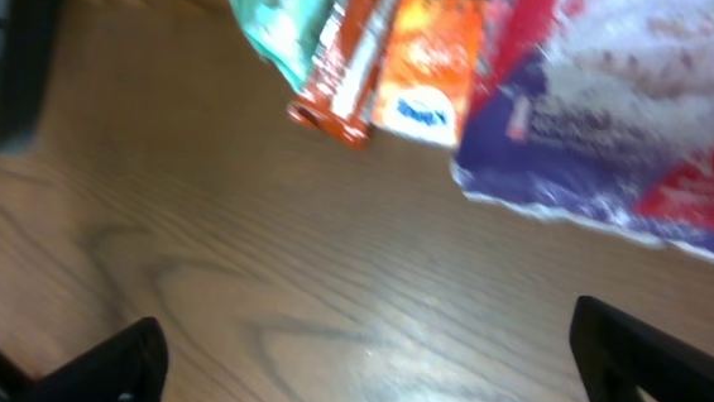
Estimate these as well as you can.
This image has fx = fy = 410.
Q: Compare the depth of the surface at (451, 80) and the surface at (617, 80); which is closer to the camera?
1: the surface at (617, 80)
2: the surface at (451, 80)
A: 1
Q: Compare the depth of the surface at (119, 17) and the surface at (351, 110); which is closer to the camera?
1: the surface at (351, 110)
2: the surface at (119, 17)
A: 1
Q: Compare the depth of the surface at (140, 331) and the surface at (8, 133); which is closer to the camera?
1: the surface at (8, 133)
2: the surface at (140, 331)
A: 2
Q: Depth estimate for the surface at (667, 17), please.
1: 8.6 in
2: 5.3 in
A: 2
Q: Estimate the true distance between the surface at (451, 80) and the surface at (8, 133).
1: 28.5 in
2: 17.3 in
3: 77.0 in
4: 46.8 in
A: 2
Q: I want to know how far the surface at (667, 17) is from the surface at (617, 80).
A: 0.9 in
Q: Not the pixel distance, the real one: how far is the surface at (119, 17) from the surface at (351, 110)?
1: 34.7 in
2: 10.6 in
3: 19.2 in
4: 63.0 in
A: 2
